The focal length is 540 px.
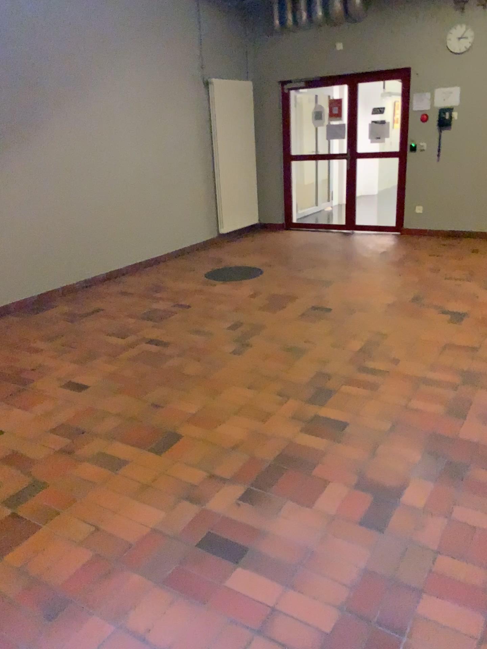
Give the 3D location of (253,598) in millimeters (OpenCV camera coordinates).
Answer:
(38, 951, 1819)

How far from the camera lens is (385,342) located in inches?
153

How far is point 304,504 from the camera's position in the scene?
2.27 m

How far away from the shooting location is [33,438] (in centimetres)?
288

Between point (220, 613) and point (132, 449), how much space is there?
1123 millimetres

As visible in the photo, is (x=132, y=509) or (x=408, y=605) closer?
(x=408, y=605)

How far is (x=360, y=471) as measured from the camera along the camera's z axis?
2463mm

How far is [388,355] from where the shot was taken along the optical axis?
368 centimetres

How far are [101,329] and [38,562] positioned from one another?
2.60 meters

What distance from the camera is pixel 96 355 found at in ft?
13.0

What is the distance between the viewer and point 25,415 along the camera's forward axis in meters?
3.12

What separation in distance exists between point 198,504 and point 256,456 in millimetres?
429

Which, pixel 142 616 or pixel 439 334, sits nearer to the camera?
pixel 142 616

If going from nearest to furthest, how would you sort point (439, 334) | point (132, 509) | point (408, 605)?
point (408, 605) → point (132, 509) → point (439, 334)

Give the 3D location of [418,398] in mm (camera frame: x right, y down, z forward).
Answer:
(1012, 463, 3088)

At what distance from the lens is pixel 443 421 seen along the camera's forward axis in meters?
2.83

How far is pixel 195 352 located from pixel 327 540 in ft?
6.73

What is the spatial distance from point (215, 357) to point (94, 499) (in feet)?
5.23

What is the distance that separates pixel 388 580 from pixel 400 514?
36cm

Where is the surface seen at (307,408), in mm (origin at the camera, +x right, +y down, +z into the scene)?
(367, 516, 3055)

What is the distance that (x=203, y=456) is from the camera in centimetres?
264

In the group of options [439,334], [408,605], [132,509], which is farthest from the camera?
[439,334]
